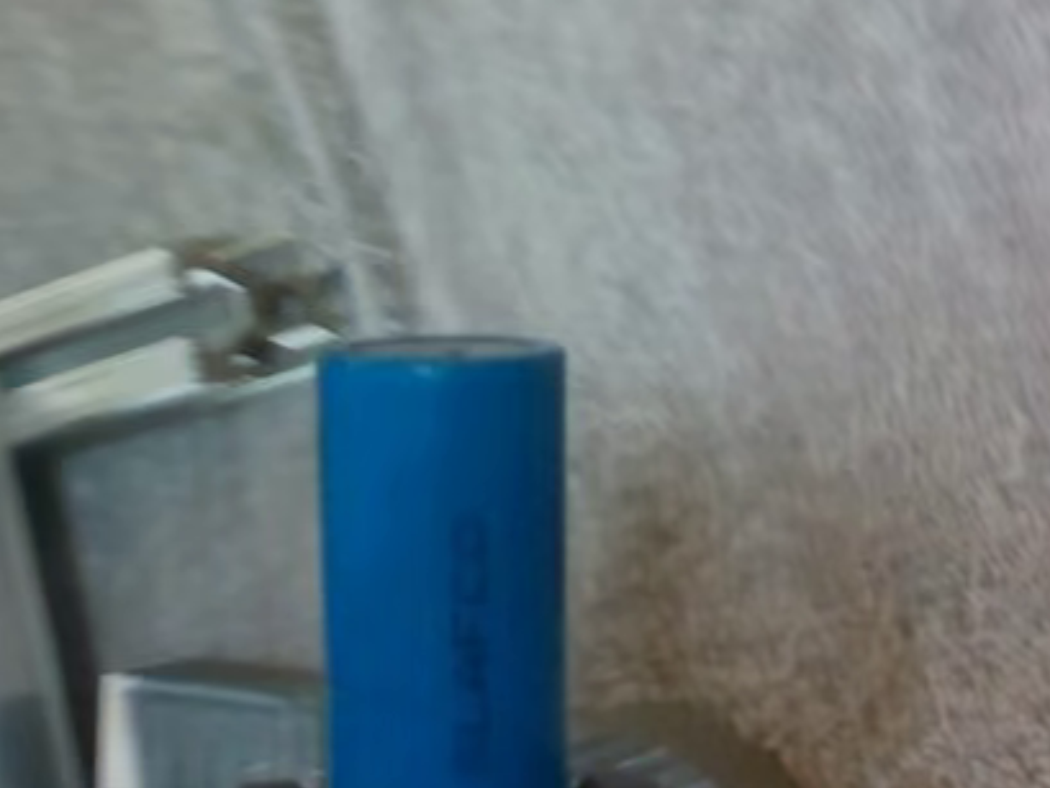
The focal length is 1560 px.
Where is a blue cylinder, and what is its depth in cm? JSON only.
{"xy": [442, 432], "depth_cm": 9.0}
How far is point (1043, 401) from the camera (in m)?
0.223
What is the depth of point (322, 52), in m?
0.268
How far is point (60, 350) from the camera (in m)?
0.265
